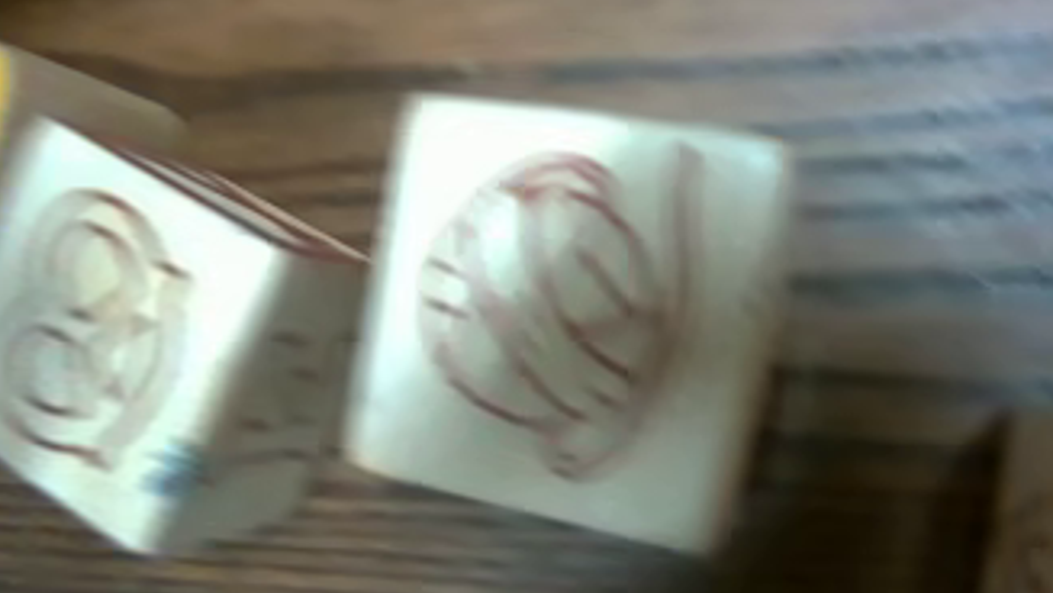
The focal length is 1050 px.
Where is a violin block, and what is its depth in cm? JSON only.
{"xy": [584, 230], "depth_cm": 7.7}
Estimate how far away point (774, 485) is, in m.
0.101
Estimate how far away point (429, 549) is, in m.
0.114
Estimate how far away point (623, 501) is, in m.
0.077
